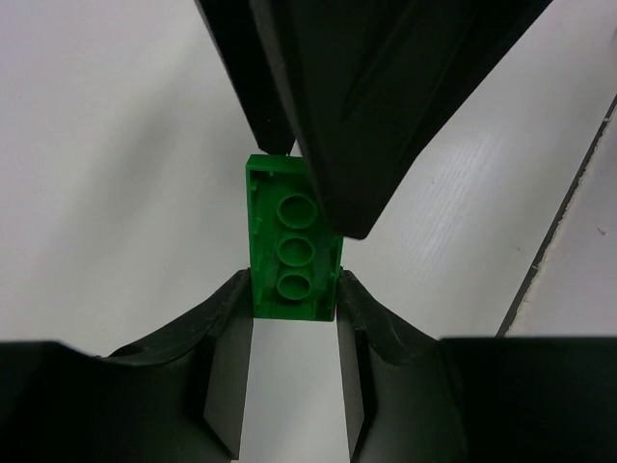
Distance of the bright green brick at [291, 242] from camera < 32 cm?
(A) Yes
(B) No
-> (A)
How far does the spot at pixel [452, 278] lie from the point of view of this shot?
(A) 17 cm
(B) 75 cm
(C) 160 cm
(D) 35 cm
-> (D)
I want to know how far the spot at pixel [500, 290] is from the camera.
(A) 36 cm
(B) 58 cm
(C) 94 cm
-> (A)
